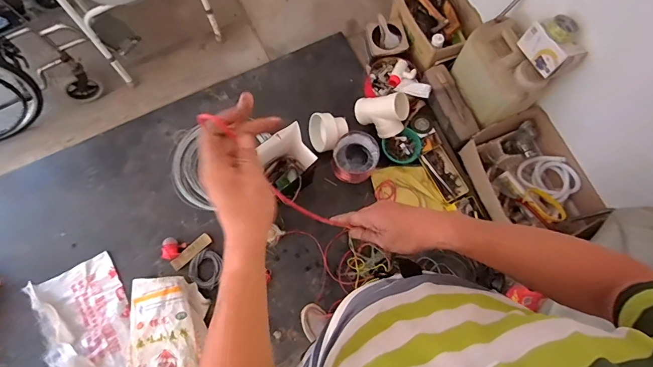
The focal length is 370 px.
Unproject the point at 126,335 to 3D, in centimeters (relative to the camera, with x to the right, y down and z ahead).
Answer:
(-77.7, 59.0, 142.8)

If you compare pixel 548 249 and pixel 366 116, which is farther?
pixel 366 116

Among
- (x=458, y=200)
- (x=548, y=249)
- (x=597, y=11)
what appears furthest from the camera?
(x=458, y=200)

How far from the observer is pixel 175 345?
1.330 m

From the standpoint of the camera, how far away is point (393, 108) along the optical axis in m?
1.506

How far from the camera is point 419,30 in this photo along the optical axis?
1.591 metres

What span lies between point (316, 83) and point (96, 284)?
4.197 feet

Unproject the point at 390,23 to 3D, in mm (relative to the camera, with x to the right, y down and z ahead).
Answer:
(306, -768, 1759)

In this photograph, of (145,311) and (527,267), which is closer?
(527,267)

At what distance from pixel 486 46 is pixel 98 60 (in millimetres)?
1590

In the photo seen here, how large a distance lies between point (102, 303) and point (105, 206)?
38.8cm

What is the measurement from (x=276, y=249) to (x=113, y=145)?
0.878 metres

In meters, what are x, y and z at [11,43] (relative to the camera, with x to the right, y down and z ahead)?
(-1.166, -0.517, 1.360)

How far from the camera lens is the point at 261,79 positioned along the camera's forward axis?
1712 mm

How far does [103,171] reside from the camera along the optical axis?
1.594 m

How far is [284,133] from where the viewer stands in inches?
51.47

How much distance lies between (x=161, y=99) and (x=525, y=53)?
5.048 ft

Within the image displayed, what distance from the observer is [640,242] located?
1.010 metres

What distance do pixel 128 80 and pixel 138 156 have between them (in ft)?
1.156

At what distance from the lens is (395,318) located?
41.8cm

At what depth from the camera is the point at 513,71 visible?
1.291 meters

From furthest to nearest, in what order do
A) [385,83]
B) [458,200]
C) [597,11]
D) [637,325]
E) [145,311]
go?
[385,83]
[458,200]
[145,311]
[597,11]
[637,325]

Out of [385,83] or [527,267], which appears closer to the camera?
[527,267]
